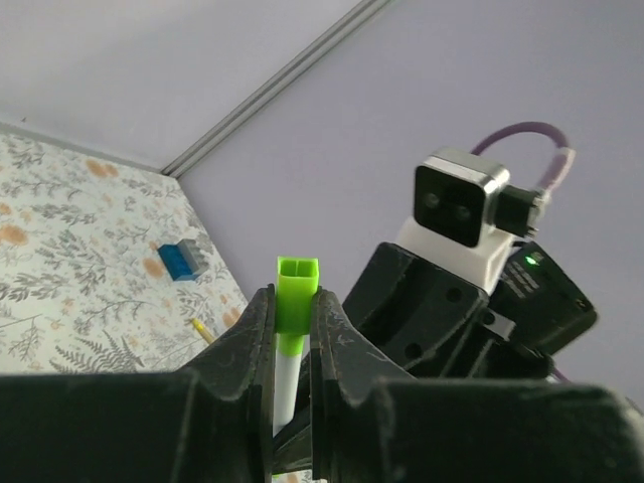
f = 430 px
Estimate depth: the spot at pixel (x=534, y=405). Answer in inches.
Roughly 1.3 in.
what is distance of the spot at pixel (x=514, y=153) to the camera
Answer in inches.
Roughly 31.4 in.
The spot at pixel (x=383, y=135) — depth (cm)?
Roughly 86.7 cm.
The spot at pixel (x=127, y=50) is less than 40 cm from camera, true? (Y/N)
N.
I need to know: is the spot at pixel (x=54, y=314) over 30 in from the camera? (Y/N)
N.
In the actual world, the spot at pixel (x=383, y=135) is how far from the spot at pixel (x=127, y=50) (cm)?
Roughly 48.0 cm.
